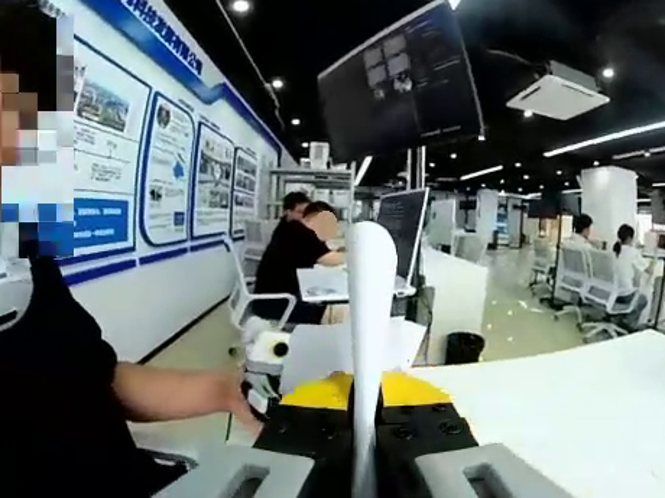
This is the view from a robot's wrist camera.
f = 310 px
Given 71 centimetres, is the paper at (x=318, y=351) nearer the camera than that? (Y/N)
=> Y
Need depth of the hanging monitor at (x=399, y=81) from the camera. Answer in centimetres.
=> 68.7
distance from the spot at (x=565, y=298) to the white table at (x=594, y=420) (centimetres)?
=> 360.5
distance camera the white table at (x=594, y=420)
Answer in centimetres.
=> 29.9
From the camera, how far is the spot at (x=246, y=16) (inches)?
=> 85.0
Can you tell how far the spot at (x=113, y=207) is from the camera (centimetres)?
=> 143.6
